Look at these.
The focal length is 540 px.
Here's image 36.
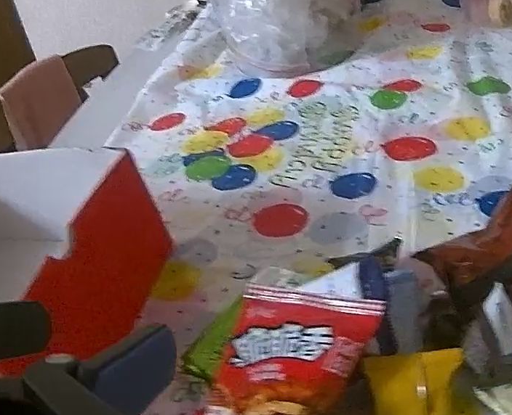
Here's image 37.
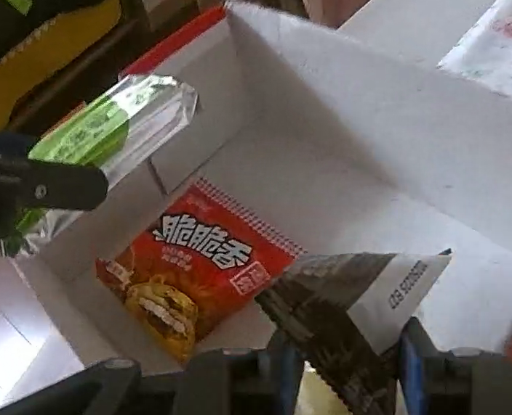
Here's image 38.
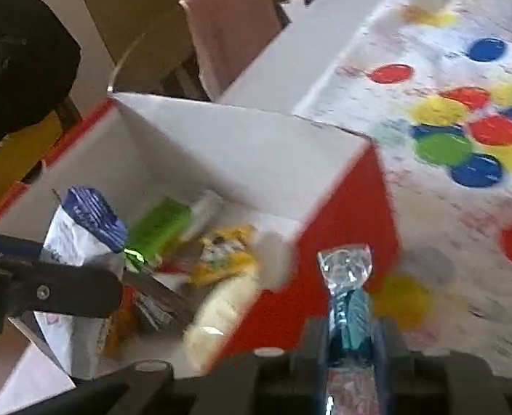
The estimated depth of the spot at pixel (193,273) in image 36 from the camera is 43.2 cm.
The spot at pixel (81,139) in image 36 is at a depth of 69.0 cm.
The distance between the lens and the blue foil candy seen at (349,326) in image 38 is 12.3 cm.
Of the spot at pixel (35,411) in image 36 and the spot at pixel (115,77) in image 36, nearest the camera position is the spot at pixel (35,411) in image 36.
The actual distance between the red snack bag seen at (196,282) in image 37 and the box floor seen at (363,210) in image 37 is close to 11.3 cm.
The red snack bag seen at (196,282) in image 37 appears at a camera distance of 29.5 cm.
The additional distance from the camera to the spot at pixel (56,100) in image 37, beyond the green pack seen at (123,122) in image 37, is 149.5 cm.
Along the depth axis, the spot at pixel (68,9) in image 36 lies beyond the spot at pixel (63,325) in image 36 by 86.5 cm.
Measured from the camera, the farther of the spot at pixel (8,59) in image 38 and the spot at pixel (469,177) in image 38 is the spot at pixel (8,59) in image 38.
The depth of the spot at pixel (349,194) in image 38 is 29.9 cm.
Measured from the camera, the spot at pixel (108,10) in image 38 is 210.2 cm away.
